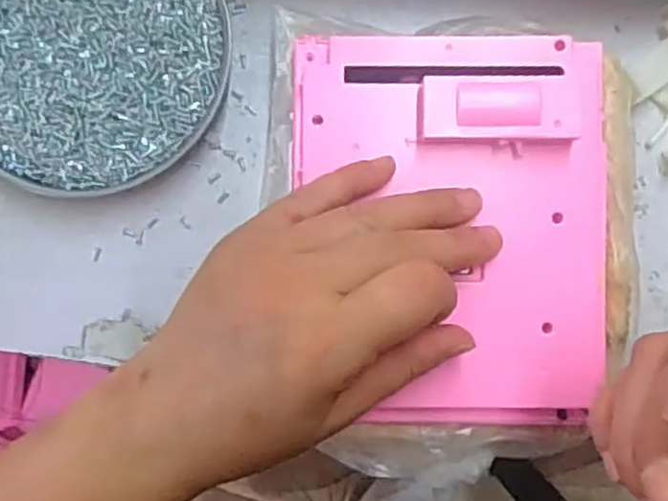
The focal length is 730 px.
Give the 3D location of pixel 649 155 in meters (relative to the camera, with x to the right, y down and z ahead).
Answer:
(0.152, -0.046, 0.349)

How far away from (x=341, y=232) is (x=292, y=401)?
0.202ft

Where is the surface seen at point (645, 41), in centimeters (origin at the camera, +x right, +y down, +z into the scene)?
(15.0, -10.0, 34.7)

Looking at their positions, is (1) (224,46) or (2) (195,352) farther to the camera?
(1) (224,46)

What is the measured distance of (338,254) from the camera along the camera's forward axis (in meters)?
0.25

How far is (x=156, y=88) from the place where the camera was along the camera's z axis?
0.34m

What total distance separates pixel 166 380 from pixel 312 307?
6.2 cm

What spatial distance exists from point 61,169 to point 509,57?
20.3 centimetres

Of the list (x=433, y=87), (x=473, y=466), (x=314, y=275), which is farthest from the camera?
(x=473, y=466)

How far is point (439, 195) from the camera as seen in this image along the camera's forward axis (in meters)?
0.28

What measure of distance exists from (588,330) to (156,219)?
0.20 metres

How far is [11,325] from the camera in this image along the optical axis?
14.27 inches

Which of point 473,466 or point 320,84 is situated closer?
point 320,84

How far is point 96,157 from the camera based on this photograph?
0.34 m

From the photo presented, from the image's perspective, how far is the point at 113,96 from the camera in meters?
0.34

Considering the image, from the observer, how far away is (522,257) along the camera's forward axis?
0.29 meters

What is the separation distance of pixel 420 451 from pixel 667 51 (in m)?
0.22

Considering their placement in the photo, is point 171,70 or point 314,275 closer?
point 314,275

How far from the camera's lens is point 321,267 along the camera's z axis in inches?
9.80

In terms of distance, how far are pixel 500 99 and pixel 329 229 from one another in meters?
0.08

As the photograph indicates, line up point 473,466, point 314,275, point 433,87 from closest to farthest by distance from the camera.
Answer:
point 314,275 → point 433,87 → point 473,466

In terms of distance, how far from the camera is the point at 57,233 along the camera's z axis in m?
0.36

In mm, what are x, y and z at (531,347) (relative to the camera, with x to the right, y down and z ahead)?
(80, 39, 296)
